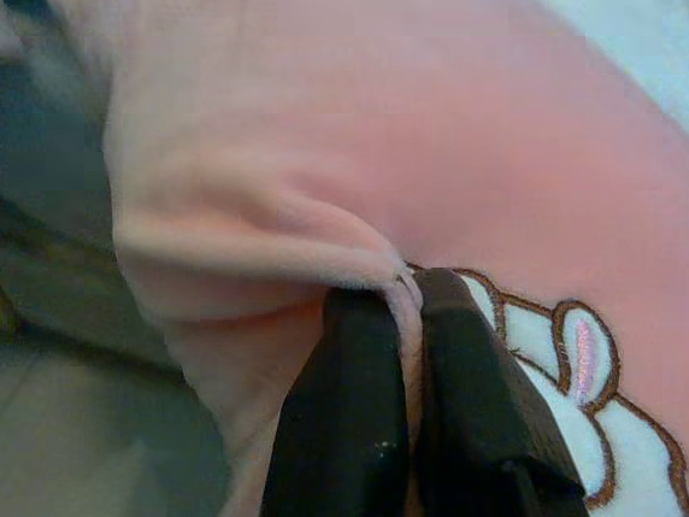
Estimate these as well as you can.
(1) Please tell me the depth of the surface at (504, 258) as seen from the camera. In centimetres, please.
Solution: 12.2 centimetres.
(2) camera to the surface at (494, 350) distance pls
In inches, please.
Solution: 2.7 inches.
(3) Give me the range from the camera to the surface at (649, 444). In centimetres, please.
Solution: 10.5 centimetres.
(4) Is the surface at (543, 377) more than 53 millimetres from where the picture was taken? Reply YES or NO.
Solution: YES.
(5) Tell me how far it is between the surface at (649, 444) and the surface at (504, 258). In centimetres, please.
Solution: 5.1 centimetres.
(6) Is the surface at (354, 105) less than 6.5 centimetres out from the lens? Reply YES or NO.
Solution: NO.
